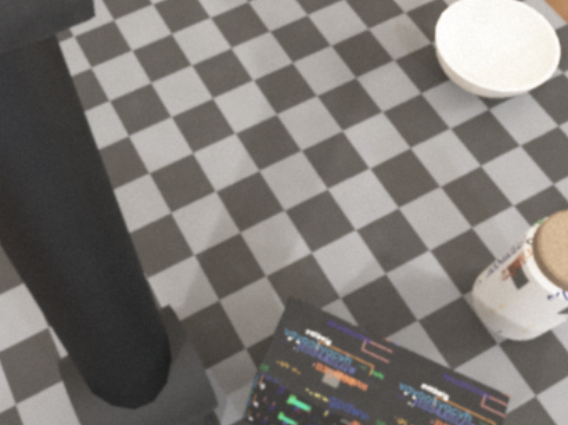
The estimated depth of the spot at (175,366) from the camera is 18.6 inches.
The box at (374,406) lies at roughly 16.8 inches from the camera.
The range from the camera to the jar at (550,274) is 21.7 inches.
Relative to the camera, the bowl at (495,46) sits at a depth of 32.1 inches.
